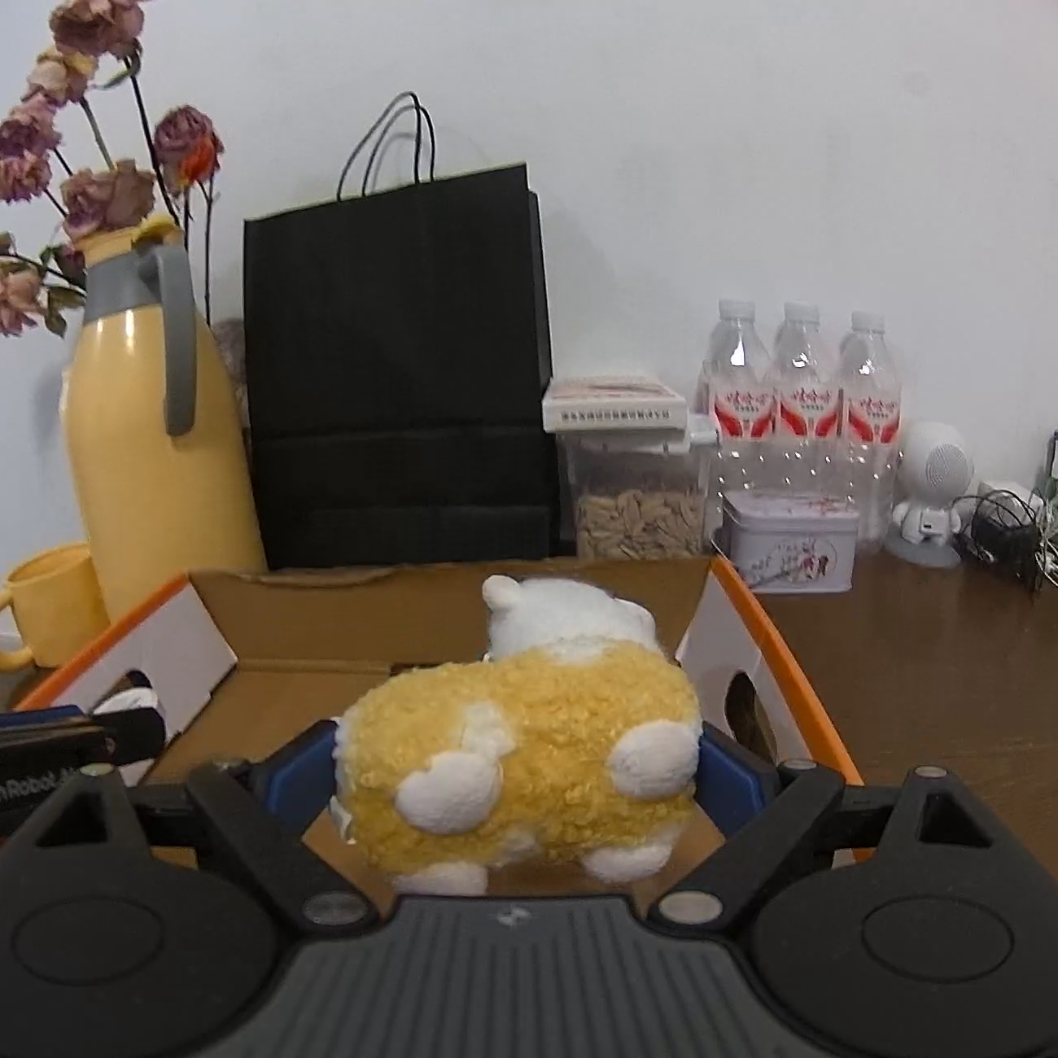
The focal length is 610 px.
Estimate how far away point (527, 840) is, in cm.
11.5
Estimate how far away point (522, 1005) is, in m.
0.042
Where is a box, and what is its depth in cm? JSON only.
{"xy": [783, 541], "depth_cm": 42.2}
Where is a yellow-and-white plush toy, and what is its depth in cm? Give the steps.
Position in the image: (561, 747)
Edge pixels: (338, 735), (697, 735)
Span in pixels = 697 − 338 = 359 px
Physical span ≈ 7.5 cm
Distance from the camera = focal length × physical span ÷ span in pixels = 610 × 7.5 ÷ 359 = 12.7 cm
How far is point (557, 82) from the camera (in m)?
0.409
